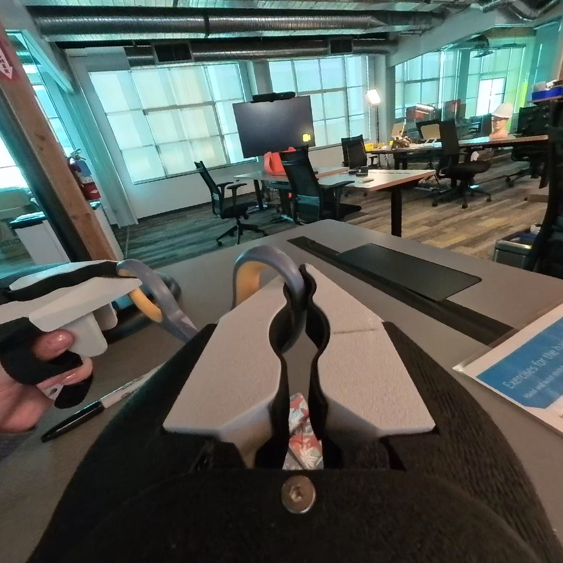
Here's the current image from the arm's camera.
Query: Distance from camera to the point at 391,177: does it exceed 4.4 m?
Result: No
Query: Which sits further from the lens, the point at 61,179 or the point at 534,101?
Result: The point at 534,101
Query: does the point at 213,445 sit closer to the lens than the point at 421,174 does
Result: Yes
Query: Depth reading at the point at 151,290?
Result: 0.20 m
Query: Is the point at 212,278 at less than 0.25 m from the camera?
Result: No
